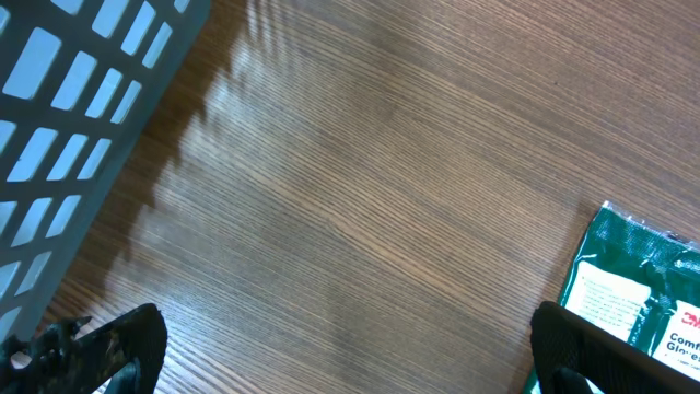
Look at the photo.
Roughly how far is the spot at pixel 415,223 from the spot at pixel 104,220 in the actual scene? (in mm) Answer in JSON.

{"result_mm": 221}

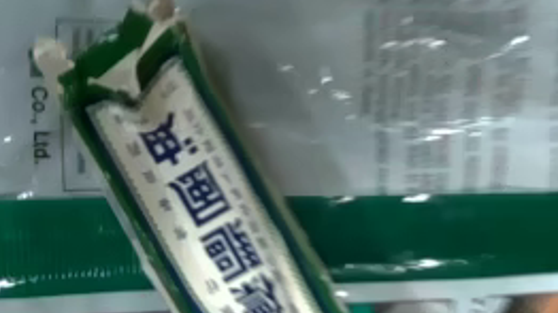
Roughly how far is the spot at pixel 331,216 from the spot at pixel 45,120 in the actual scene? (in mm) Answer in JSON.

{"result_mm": 63}

